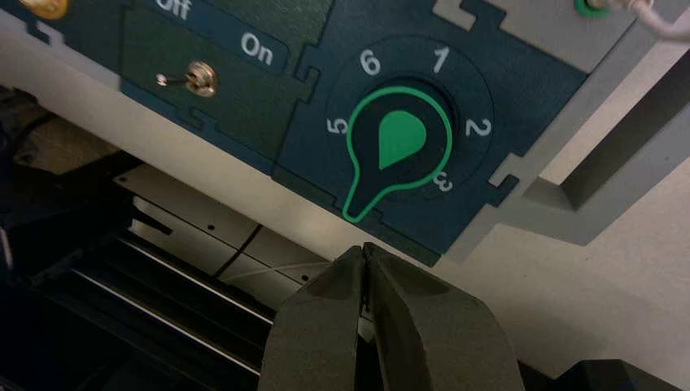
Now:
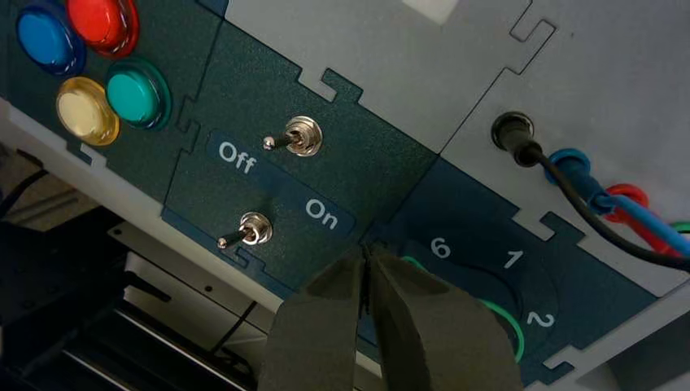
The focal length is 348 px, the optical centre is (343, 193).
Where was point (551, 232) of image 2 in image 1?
[472, 18]
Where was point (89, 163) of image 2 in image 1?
[48, 43]
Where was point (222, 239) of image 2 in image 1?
[161, 77]
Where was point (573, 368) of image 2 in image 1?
[518, 181]
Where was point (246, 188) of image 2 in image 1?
[187, 37]
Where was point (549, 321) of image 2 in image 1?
[486, 128]
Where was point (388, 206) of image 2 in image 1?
[315, 25]
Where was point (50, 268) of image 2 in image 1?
[54, 198]
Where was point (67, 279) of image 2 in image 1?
[69, 205]
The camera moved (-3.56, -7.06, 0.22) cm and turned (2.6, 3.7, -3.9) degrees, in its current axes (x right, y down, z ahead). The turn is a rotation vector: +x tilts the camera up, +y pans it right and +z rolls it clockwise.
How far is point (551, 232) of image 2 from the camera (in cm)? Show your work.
Match in image 1: (472, 18)
Lens distortion: small
Without the rotation = (472, 18) rotated by (-2.6, -3.7, 3.9) degrees = (455, 49)
Parallax in y = 49 − 232 = -183 px
Pixels from centre = 49 − 193 = -144 px
Depth = (focal length × move down − pixels from centre × move ahead) ÷ parallax = (348 × (-7.06) − (-144) × 0.22) ÷ (-183) = (-2456.88 − (-31.68)) ÷ (-183) = -2425.2 ÷ (-183) = 13.3 cm
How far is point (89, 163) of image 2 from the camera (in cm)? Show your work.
Match in image 1: (48, 43)
Lens distortion: small
Without the rotation = (48, 43) rotated by (-2.6, -3.7, 3.9) degrees = (25, 32)
Parallax in y = 32 − 163 = -131 px
Pixels from centre = 32 − 193 = -161 px
Depth = (focal length × move down − pixels from centre × move ahead) ÷ parallax = (348 × (-7.06) − (-161) × 0.22) ÷ (-131) = (-2456.88 − (-35.42)) ÷ (-131) = -2421.46 ÷ (-131) = 18.5 cm
